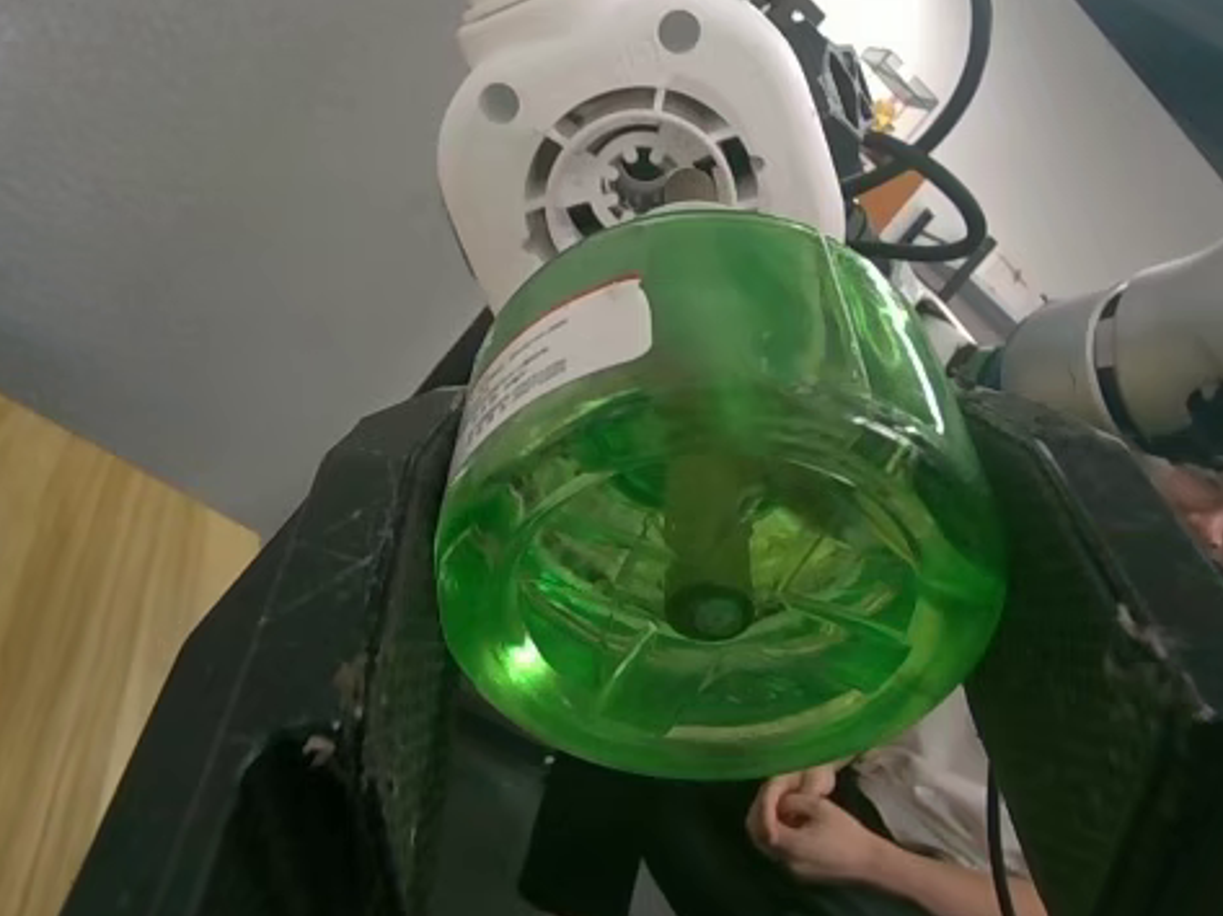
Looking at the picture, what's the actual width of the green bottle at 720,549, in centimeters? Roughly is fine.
My estimate is 4 cm.

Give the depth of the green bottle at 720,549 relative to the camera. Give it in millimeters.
Depth: 77 mm.

